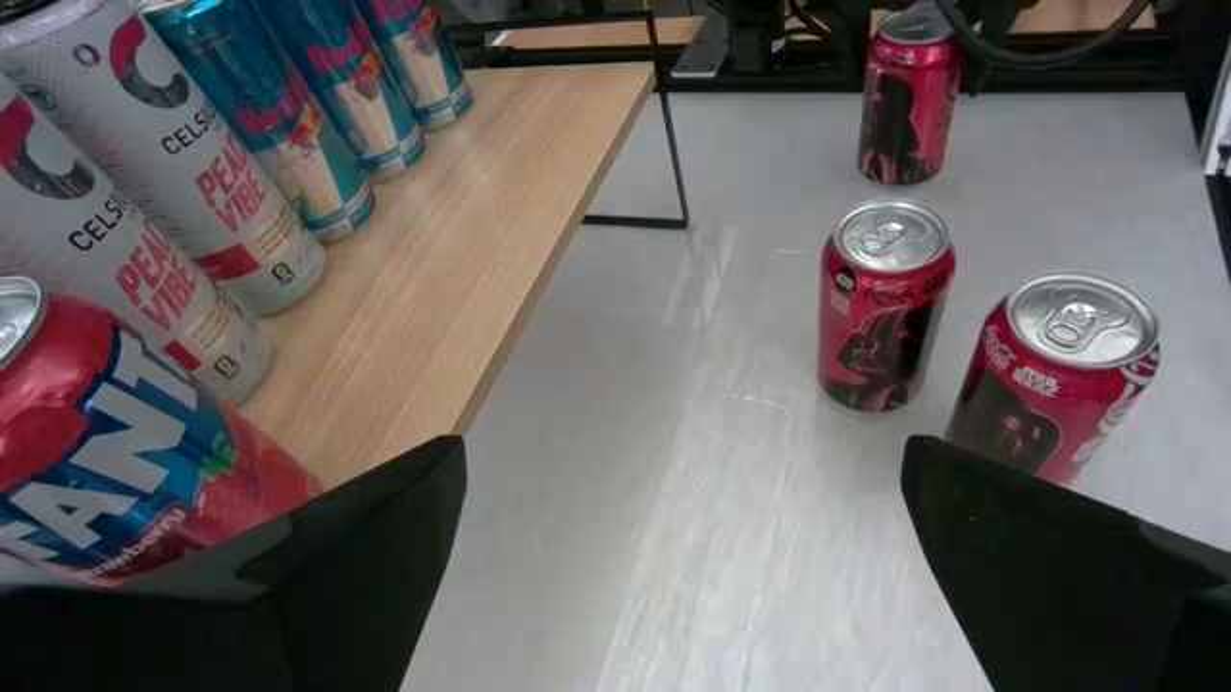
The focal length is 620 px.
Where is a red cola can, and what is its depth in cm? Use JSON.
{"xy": [912, 75], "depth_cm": 43.1}
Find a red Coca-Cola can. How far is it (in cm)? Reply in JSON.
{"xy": [1062, 371], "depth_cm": 25.2}
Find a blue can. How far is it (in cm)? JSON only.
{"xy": [212, 29], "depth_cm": 27.4}
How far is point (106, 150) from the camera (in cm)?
24.8
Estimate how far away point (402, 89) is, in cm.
39.1
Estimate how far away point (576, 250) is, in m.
0.543
